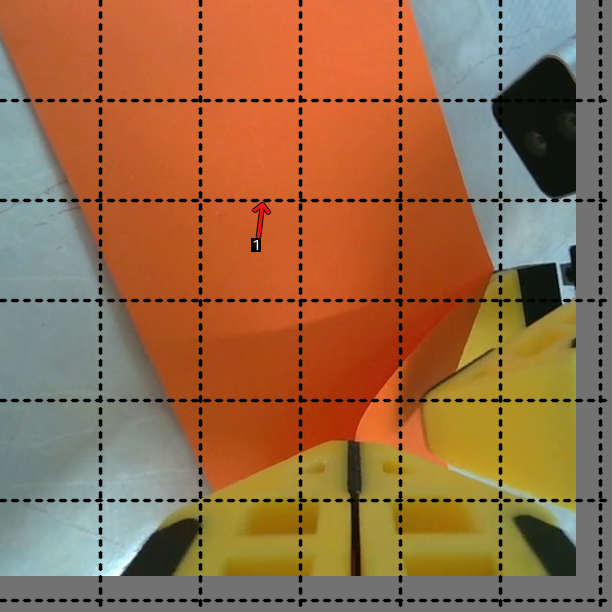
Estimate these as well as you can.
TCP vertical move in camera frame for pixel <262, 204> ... up
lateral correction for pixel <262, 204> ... left
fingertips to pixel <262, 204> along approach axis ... 0.057 m
